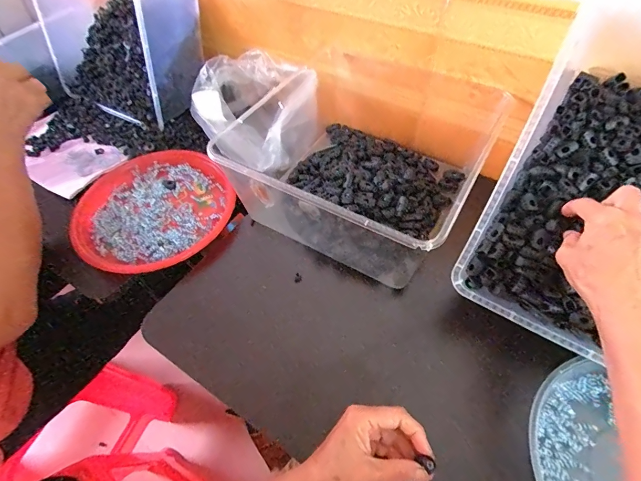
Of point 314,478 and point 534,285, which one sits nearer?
point 314,478

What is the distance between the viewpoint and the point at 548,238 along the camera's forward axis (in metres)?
0.373

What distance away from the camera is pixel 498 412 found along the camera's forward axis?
0.444m

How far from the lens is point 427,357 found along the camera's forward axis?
48.3cm

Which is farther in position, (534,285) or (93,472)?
(93,472)

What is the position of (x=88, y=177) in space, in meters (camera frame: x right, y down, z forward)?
(-0.397, -0.108, 0.608)

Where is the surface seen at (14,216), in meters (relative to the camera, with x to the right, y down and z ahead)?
(-0.471, -0.037, 0.546)

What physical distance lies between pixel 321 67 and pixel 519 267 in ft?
1.440

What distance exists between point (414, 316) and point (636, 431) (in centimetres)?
26.6

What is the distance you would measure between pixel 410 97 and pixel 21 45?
780 millimetres

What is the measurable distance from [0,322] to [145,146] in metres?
0.335

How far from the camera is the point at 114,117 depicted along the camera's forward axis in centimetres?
69.7

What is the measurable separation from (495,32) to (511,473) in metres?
0.531

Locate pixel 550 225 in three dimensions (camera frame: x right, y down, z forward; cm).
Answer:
(24.3, -1.6, 37.4)

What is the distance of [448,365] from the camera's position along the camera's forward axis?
0.477 meters

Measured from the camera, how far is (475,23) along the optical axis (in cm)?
44.9

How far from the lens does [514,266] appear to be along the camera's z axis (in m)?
0.378

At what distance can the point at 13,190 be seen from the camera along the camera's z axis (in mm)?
550

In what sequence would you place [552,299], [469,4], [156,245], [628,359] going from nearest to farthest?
[628,359], [552,299], [469,4], [156,245]

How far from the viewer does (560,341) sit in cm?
35.8

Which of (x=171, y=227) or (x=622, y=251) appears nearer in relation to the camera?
(x=622, y=251)

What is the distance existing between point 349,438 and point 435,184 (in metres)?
0.391

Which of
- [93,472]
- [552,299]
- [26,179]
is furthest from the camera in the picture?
[93,472]
